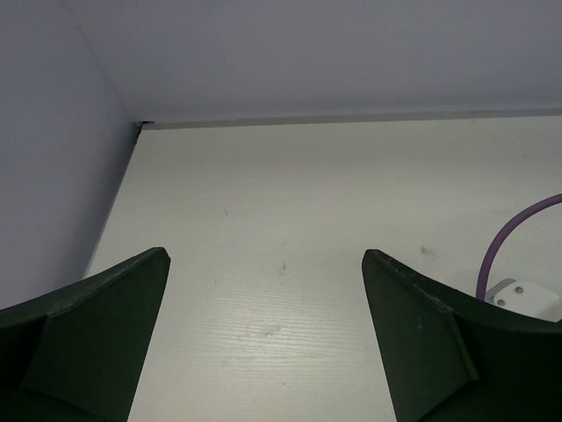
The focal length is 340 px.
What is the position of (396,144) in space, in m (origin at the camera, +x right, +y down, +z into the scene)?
(0.200, -0.120, 0.575)

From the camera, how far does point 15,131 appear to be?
1.412 ft

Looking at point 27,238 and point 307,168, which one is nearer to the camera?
point 27,238

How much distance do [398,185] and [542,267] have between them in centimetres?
21.1

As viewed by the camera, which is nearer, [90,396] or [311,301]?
[90,396]

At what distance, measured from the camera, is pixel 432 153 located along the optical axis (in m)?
0.556

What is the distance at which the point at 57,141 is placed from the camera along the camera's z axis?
0.497 metres

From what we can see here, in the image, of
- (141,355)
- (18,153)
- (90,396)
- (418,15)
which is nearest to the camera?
(90,396)

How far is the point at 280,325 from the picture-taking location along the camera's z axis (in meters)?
0.424

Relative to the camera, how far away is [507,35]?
20.31 inches

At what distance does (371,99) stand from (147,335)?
601 millimetres

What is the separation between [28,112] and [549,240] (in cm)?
71.1

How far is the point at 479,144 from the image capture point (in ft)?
1.826

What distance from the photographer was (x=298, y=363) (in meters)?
0.397

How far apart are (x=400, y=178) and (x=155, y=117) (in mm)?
481

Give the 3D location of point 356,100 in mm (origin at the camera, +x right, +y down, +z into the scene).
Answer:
(146, -212, 627)

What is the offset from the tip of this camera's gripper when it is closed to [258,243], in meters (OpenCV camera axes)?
(-0.021, 0.022, 0.346)

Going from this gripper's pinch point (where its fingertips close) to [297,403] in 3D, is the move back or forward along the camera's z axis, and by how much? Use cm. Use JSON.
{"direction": "forward", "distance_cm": 22.4}

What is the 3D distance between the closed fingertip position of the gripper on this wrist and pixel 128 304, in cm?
5.9

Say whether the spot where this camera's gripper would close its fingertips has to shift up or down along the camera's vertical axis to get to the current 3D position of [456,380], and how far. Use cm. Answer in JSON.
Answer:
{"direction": "down", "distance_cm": 1.9}

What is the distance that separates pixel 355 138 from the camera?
594mm

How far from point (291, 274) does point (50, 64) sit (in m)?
0.452

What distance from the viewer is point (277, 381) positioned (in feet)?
1.274

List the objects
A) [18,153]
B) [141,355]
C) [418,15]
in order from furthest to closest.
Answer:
1. [418,15]
2. [18,153]
3. [141,355]

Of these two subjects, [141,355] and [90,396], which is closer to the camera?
[90,396]

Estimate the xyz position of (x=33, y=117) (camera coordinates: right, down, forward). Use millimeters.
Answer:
(-328, -133, 457)

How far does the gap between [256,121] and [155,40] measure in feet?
0.713
